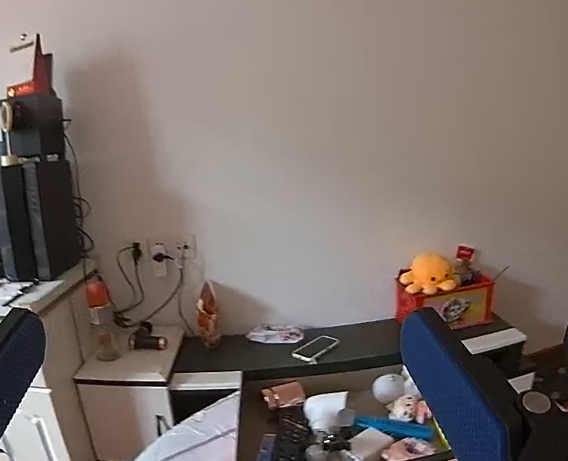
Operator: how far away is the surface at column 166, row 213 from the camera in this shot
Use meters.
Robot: 1.482 m.
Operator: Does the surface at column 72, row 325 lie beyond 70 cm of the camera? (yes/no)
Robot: Yes.
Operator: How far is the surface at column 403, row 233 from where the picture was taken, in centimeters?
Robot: 156.9 cm.
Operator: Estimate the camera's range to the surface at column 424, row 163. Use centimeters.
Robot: 153.6 cm.
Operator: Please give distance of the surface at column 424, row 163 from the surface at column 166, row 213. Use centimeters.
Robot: 95.7 cm.
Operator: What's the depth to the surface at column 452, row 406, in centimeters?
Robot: 8.6 cm.
